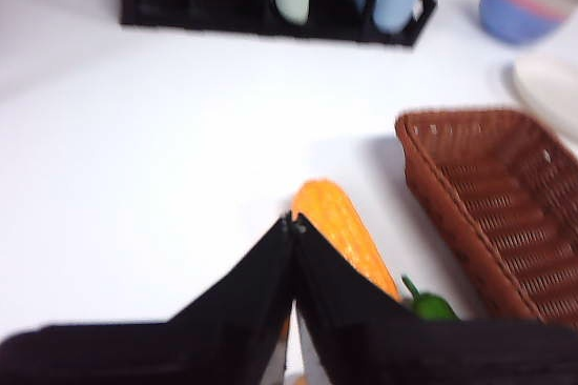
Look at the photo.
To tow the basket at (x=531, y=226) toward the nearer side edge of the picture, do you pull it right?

Yes

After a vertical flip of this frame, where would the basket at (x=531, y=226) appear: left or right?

Right

